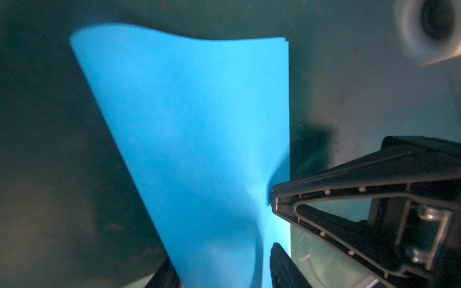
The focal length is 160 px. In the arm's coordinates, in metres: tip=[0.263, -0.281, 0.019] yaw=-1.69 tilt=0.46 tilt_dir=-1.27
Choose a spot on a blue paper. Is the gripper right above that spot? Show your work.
Blue paper: at (192, 98)
Spot straight below the gripper: (222, 236)
Error right in the image ≈ -0.014 m
Error up in the image ≈ 0.076 m
Image right, in the arm's axes = (cos(yaw), sin(yaw)) = (cos(-1.69), sin(-1.69)) = (-0.119, -0.993)
Image up, in the arm's axes = (-sin(yaw), cos(yaw)) = (0.993, -0.119)
Move = error right × image right + error up × image up = -0.014 × (-0.119, -0.993) + 0.076 × (0.993, -0.119) = (0.077, 0.005) m
New position = tip + move = (0.263, -0.281) + (0.077, 0.005) = (0.340, -0.276) m
Distance to move = √(0.077² + 0.005²) = 0.077 m
Lined up (within 0.02 m)? 0.077 ≥ 0.02, so no
